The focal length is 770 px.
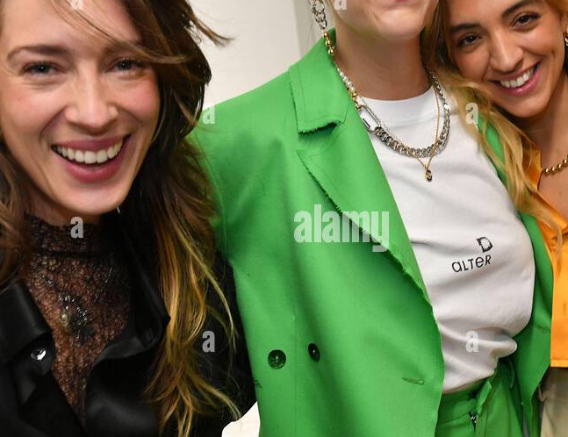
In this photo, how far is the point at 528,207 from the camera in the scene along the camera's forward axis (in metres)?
1.30

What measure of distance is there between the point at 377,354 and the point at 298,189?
0.29 metres

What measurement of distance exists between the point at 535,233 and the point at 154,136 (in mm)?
676

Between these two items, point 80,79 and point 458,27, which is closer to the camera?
point 80,79

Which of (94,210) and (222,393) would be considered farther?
(222,393)

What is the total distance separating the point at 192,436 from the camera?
43.1 inches

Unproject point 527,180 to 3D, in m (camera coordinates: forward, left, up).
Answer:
(1.30, -0.42, 0.07)

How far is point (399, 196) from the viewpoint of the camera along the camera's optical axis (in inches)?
50.1

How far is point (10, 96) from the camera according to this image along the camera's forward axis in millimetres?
937

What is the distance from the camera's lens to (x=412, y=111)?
1334mm

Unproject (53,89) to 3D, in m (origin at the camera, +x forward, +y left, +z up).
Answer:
(0.94, 0.27, 0.15)

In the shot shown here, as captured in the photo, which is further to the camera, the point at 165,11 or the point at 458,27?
the point at 458,27

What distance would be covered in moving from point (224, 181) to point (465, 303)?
1.46ft

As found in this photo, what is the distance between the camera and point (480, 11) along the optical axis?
1297 millimetres

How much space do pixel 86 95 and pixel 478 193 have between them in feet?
2.20

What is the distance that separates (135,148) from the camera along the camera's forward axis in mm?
1015

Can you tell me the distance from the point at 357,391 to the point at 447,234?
0.96 feet

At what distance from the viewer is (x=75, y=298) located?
3.41ft

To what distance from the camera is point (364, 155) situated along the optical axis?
4.07ft

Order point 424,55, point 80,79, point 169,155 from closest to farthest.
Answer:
point 80,79 → point 169,155 → point 424,55

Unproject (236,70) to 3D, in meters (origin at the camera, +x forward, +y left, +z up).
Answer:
(2.82, 0.17, 0.52)

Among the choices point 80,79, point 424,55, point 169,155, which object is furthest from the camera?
point 424,55

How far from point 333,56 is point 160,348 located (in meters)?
0.62
